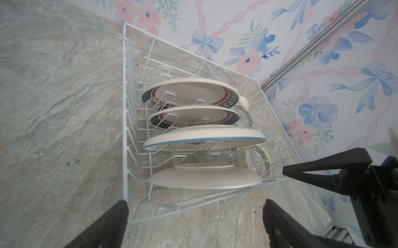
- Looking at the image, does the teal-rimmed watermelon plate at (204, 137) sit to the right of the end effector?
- Yes
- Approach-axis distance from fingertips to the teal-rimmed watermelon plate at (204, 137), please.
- ~71 mm
